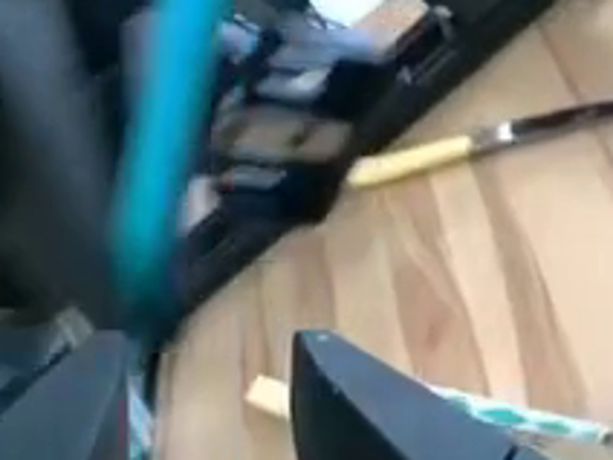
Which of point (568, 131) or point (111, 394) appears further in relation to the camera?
point (568, 131)

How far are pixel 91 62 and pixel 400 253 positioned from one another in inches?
15.47

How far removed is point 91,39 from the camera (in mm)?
215

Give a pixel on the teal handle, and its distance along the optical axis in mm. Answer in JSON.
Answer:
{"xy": [186, 24], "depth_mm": 154}

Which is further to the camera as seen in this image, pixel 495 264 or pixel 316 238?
pixel 316 238

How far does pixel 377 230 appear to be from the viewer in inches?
24.54

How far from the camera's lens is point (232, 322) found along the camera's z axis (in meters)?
0.701

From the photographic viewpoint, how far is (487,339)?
0.494 m

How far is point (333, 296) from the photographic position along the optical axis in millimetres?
618

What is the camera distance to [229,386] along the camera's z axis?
655mm

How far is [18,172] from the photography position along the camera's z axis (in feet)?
0.578

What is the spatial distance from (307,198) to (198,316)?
489mm

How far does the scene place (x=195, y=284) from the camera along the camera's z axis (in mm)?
743

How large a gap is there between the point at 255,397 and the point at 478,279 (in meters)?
0.173

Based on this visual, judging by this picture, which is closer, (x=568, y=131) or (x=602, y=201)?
(x=602, y=201)

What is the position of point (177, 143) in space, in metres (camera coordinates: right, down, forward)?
(-0.022, -0.015, 0.160)

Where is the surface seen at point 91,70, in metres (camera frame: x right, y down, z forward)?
(-0.050, -0.037, 0.214)
